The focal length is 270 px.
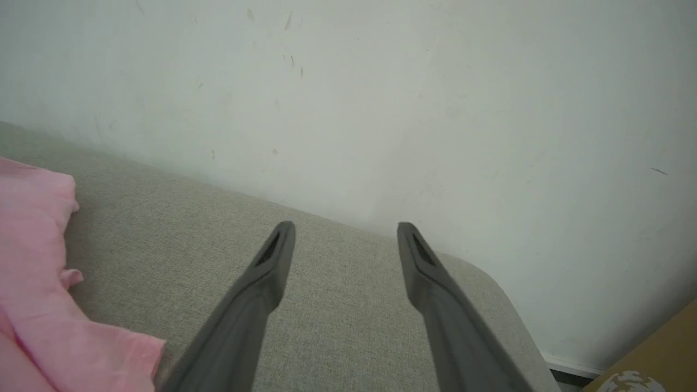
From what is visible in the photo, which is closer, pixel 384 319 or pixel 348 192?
pixel 384 319

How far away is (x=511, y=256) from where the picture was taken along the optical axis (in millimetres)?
565

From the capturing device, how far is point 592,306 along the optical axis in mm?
601

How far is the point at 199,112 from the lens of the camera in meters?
0.508

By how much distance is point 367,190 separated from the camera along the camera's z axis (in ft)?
1.762

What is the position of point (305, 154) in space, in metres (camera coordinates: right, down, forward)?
(-0.079, -0.079, 0.519)

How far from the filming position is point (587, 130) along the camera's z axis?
441 millimetres

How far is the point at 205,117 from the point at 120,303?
0.392 meters

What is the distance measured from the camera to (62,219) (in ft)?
0.791

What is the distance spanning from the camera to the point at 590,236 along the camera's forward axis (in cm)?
52.6

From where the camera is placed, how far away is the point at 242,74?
0.467 m

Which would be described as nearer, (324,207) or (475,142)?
(475,142)

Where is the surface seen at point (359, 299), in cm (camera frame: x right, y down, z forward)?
(1.4, 11.3, 29.1)

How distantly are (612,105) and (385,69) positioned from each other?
37.9 cm

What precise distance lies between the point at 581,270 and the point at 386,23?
2.089 feet

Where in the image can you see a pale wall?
[381,97]

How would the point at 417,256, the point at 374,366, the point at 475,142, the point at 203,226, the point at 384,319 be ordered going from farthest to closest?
the point at 475,142 → the point at 203,226 → the point at 384,319 → the point at 374,366 → the point at 417,256

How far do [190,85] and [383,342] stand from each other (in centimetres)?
52.4
